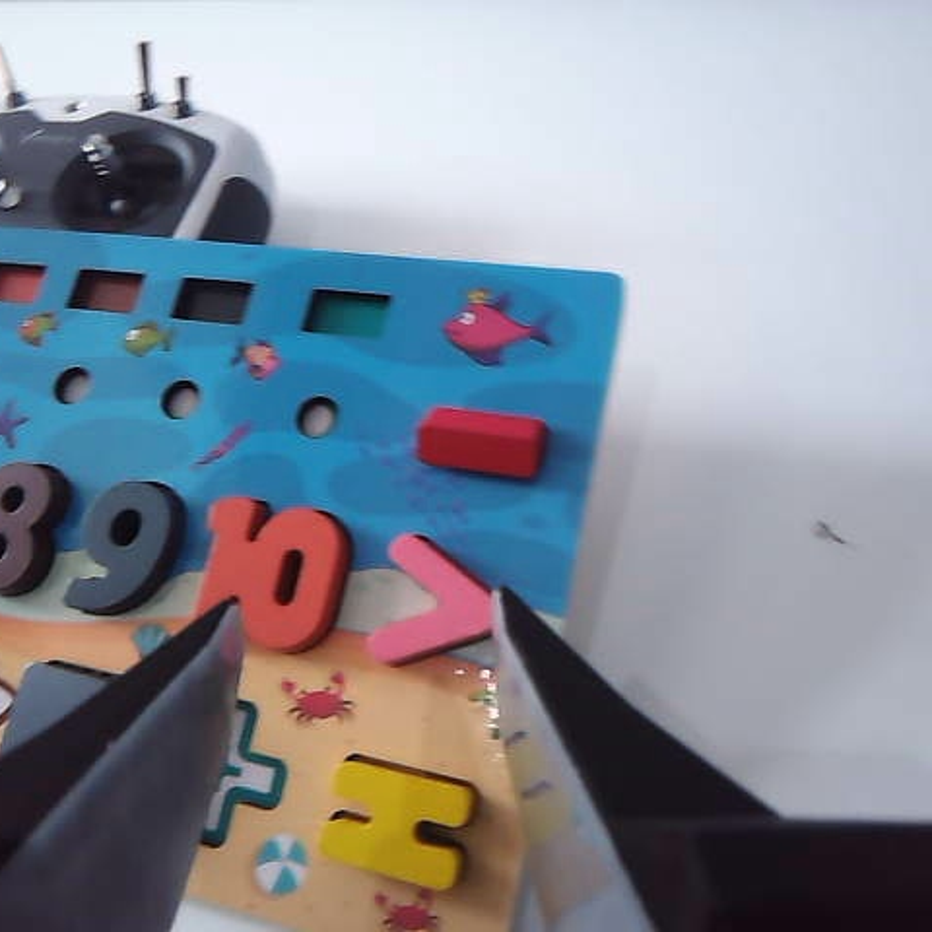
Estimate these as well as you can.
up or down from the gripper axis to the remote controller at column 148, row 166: Up
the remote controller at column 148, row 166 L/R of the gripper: Left
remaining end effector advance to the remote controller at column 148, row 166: 9.4 in
